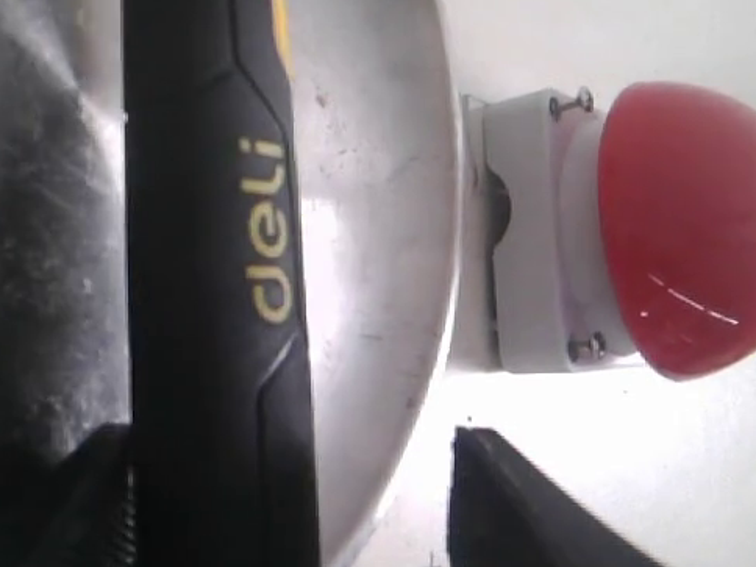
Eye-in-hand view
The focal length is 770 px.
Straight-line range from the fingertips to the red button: 15 cm.
